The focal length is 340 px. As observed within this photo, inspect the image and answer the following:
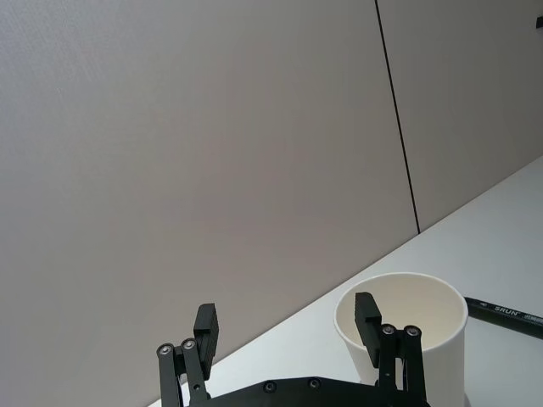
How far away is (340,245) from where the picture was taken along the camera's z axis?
474 millimetres

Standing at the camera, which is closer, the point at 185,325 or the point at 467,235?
the point at 185,325

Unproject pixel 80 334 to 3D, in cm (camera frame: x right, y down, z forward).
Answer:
(-19.2, 13.6, 32.9)

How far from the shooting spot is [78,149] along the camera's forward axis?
309 millimetres

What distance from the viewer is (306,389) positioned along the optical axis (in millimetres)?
120

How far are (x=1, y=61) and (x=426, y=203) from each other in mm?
563

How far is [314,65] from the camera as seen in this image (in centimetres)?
41.7

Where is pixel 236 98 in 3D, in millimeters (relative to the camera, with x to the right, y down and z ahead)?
(-41, -112, 375)

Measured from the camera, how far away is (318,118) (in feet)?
1.410

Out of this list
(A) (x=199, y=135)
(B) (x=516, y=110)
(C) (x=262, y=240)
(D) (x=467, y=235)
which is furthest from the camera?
(B) (x=516, y=110)

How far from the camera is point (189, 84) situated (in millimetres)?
349

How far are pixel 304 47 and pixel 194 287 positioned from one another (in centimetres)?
31.5

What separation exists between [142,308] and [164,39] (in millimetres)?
279

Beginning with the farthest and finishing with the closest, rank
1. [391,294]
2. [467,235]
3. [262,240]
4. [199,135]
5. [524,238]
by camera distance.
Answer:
[467,235] → [524,238] → [262,240] → [199,135] → [391,294]

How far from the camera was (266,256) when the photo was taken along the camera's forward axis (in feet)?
1.378

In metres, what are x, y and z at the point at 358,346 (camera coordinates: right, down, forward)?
(0.054, 0.094, 0.210)

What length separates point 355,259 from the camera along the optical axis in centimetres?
49.0

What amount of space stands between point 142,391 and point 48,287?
15.7 cm

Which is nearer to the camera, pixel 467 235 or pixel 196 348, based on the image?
pixel 196 348

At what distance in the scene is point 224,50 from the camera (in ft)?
1.186

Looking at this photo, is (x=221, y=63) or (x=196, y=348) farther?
(x=221, y=63)

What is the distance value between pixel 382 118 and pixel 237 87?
0.735ft

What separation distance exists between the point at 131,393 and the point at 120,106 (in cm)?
30.4
